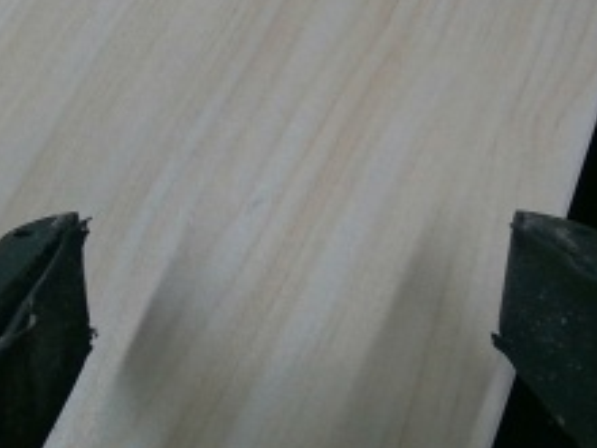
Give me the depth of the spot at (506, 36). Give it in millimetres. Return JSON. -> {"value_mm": 135}
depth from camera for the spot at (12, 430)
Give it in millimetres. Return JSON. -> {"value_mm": 65}
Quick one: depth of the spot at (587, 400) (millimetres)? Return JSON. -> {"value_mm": 79}
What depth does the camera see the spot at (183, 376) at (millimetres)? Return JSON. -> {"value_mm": 112}
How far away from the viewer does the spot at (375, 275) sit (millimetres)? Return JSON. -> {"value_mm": 118}
